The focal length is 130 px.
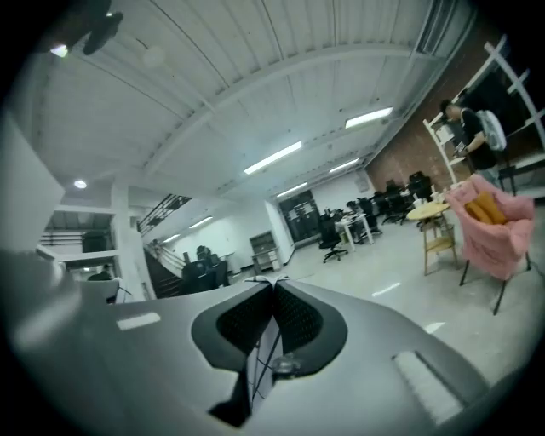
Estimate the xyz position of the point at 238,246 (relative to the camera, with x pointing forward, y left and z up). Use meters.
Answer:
(4.409, 1.346, -1.054)

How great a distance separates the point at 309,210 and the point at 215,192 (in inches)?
135.89

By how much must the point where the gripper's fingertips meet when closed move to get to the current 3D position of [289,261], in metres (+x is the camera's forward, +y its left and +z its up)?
(4.154, -0.486, -1.490)

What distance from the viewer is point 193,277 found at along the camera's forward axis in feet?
3.641

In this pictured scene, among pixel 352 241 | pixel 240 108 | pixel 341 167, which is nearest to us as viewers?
pixel 240 108

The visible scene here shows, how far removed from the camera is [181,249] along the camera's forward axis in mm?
4933

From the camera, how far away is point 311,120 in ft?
6.816

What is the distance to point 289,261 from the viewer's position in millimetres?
4301

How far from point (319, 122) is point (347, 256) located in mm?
2969

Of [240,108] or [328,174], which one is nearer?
[240,108]

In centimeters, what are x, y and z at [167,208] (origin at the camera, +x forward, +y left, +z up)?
(444.3, 453.4, 36.2)

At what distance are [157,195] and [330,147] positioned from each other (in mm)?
6287

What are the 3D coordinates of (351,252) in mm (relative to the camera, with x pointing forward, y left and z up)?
(2807, -1822, -864)

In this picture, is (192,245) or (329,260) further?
(192,245)

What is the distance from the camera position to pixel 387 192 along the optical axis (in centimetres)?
330.6

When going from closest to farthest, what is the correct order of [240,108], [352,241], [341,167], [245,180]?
[240,108]
[352,241]
[245,180]
[341,167]

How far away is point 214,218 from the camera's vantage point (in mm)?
4666

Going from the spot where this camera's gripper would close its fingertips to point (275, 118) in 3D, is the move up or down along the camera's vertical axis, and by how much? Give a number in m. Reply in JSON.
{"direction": "up", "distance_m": 1.672}

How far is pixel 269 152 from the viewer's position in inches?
105.74

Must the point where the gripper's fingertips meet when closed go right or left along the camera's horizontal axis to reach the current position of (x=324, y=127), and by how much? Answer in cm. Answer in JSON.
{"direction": "right", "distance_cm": 107.1}

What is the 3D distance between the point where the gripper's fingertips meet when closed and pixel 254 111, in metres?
2.187

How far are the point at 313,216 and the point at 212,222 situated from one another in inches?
155.20

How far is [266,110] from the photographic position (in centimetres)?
160.4

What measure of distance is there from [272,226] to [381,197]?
391.9 cm

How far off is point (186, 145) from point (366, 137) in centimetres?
473.1

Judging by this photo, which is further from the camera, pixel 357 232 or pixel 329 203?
pixel 329 203

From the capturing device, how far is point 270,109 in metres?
1.612
